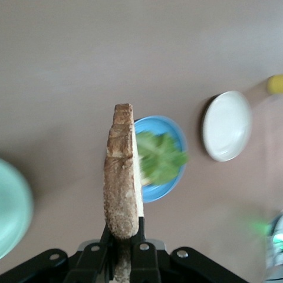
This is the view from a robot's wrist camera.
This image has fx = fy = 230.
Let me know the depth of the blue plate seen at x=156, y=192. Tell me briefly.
Close to 554 millimeters.

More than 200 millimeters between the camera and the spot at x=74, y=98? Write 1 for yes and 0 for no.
1

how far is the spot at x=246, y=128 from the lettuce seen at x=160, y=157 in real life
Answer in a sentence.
It comes to 334 millimeters.

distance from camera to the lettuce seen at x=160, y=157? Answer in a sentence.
Its depth is about 551 millimeters.

